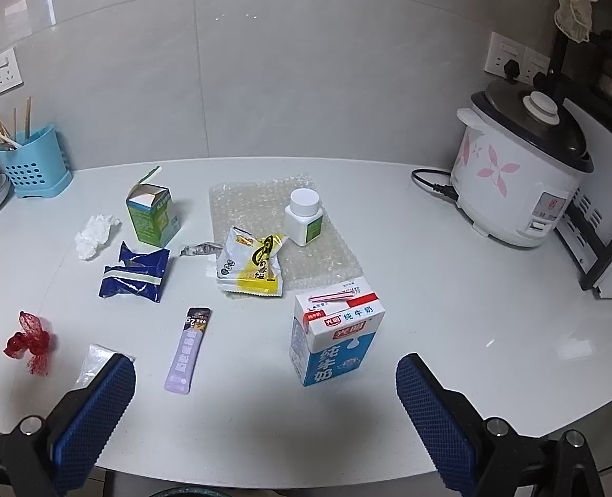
Looking at this photo, would you say the milk carton at 335,339 is nearer to the camera than the blue wrapper at 132,278? (yes/no)

yes

need distance pixel 475,401 to pixel 398,332

12.8 cm

I want to know how far the blue wrapper at 132,278 is from the yellow snack wrapper at 253,266.

15.3 cm

Say whether pixel 475,401 sits closer to the lens than the green carton at 152,216 does. (yes/no)

yes

Is it more than 65 cm from the camera to the yellow snack wrapper at 253,266? (yes/no)

no

Is pixel 401,52 less than 20 cm away from where the picture was taken? (yes/no)

no

Depth of pixel 175,359 from the viewer?

30.6 cm

When you look at this picture and think about how far things are from the camera, which would you say is nearer, pixel 448,419 or pixel 43,335?

pixel 448,419

